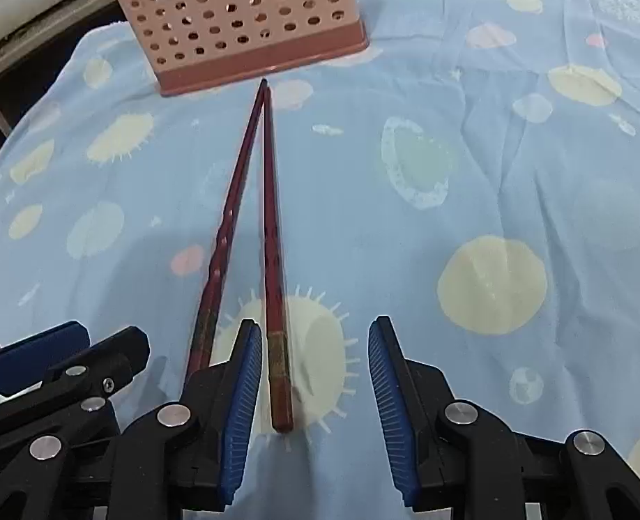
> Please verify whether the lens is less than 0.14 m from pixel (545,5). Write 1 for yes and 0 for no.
0
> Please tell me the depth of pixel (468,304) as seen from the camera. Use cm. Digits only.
16.3
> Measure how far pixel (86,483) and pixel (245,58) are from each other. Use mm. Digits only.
317
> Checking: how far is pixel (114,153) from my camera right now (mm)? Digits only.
296
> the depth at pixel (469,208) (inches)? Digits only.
7.5
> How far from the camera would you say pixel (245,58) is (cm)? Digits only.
31.0
